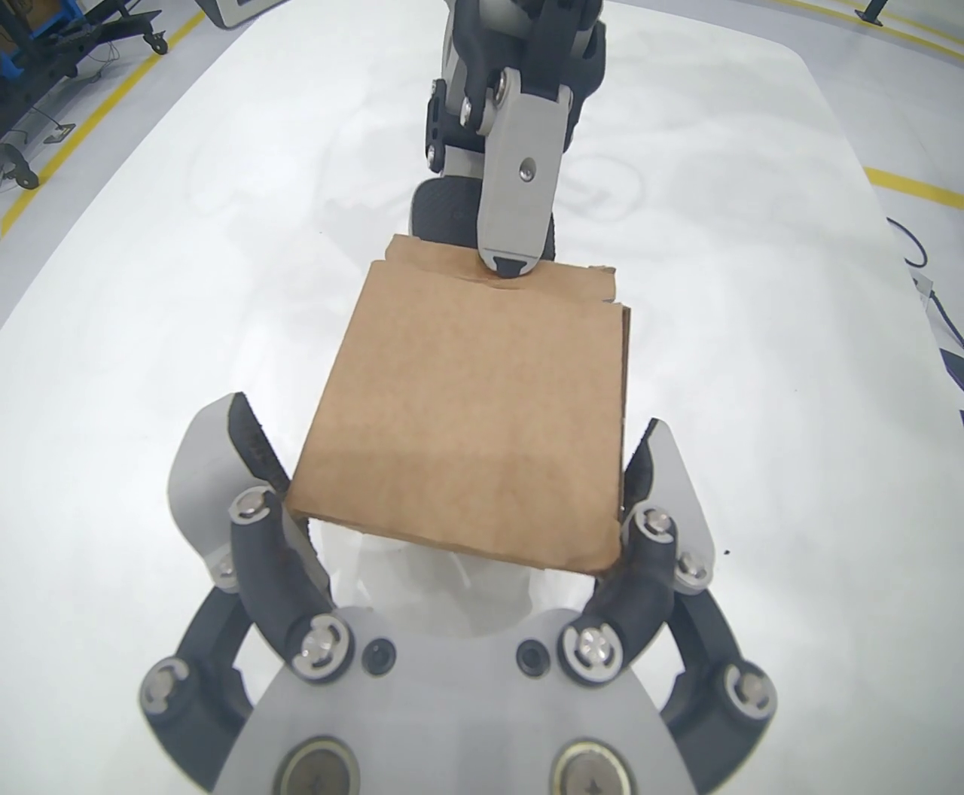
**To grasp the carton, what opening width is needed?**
About 85 millimeters, judging by the image.

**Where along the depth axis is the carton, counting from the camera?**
About 98 millimeters.

